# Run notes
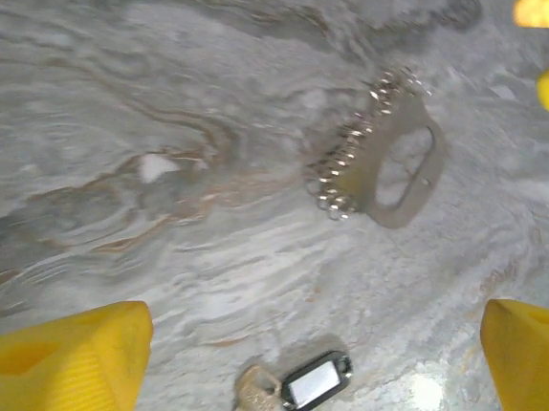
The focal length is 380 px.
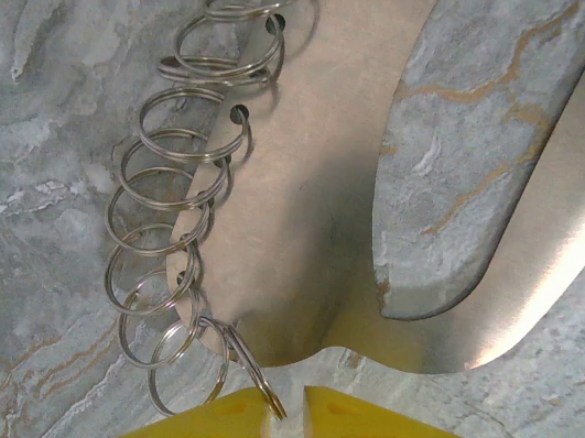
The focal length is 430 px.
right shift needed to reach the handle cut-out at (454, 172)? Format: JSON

{"estimate": true}

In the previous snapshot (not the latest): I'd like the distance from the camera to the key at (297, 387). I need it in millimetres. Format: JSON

{"estimate_mm": 213}

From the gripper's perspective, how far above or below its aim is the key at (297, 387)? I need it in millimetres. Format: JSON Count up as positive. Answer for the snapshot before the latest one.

{"up_mm": -126}

